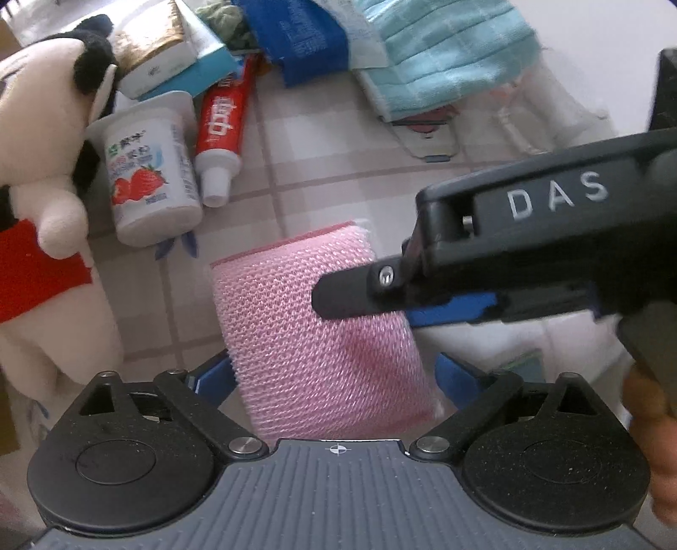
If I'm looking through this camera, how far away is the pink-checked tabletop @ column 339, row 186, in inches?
From the lens, the pink-checked tabletop @ column 339, row 186 is about 7.4 in away.
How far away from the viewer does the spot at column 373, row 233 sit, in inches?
From the look of it, the spot at column 373, row 233 is 7.3 in from the camera.
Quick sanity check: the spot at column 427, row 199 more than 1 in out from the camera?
Yes.
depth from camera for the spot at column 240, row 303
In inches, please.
In this image, the depth of the spot at column 240, row 303 is roughly 5.0 in.
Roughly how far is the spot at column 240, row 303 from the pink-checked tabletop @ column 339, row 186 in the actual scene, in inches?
The spot at column 240, row 303 and the pink-checked tabletop @ column 339, row 186 are 3.9 in apart.
